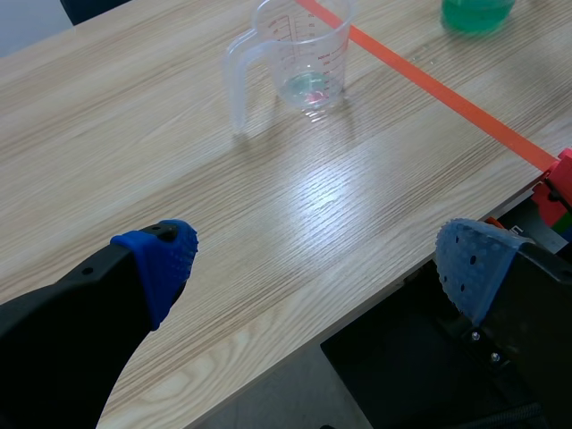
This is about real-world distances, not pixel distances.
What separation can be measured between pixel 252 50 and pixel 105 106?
0.733 ft

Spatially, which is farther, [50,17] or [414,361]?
[50,17]

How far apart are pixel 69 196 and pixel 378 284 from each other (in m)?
0.316

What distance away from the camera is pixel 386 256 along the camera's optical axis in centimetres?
27.8

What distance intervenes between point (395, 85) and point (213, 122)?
201mm

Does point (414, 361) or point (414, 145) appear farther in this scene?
point (414, 361)

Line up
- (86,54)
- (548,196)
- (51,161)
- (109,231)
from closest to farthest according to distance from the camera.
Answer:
(548,196), (109,231), (51,161), (86,54)

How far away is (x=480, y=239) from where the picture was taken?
9.5cm

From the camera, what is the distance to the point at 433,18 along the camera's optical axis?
42.3 centimetres

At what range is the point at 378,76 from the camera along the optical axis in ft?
1.262

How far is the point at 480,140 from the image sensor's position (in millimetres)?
322

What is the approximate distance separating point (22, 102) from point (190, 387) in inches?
17.37

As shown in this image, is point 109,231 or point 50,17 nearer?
point 109,231

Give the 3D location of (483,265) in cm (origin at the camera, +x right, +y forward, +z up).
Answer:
(5.3, 9.5, -1.2)

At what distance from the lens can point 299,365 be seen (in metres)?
0.926

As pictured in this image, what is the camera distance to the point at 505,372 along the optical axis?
412 mm

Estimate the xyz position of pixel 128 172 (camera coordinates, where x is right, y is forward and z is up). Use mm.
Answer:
(-167, 364, 51)

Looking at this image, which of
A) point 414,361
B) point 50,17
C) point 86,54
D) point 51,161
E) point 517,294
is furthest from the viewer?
point 50,17

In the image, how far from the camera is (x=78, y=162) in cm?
38.2

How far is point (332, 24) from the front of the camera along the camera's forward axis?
0.344 m

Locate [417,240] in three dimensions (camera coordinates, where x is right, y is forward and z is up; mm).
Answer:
(103, 281, -15)

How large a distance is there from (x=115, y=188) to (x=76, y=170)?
6.1 centimetres

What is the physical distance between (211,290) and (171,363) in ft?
0.198
